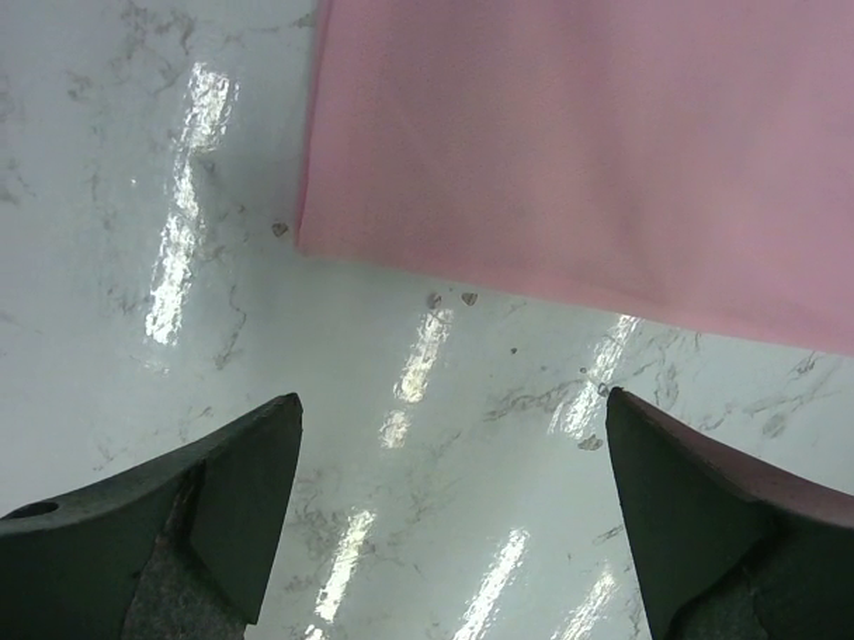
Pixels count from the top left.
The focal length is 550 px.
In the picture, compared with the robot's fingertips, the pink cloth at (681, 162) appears higher.
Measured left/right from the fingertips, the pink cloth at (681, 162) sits 3.1 inches to the right.
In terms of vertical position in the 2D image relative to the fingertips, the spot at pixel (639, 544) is further down.
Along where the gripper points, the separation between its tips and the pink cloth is 3.3 inches.
